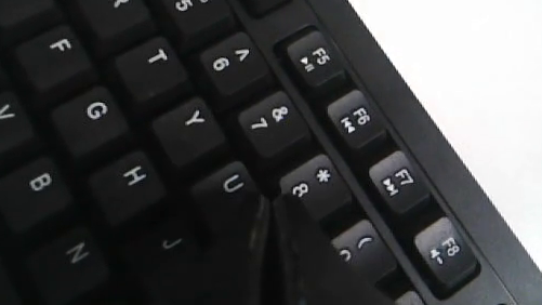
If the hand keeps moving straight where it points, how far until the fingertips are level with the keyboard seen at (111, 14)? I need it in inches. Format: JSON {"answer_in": 1.4}
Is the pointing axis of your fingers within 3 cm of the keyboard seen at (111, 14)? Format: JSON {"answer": false}
